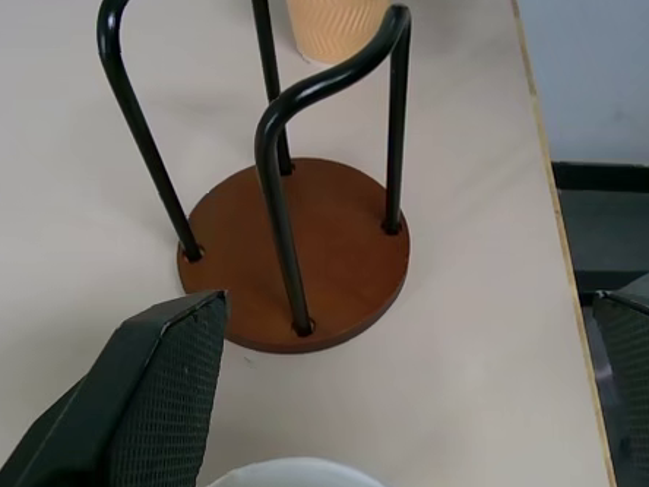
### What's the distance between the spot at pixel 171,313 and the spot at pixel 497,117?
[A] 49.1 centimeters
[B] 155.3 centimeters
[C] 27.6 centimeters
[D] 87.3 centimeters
[C]

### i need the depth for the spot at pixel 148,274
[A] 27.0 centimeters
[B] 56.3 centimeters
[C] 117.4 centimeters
[A]

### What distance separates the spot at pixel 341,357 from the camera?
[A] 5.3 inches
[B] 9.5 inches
[B]

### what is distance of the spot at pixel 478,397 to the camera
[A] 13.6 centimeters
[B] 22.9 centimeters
[B]

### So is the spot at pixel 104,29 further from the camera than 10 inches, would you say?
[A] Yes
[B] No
[B]

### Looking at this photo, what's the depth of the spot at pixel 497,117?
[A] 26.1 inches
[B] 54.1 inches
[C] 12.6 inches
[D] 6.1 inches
[C]

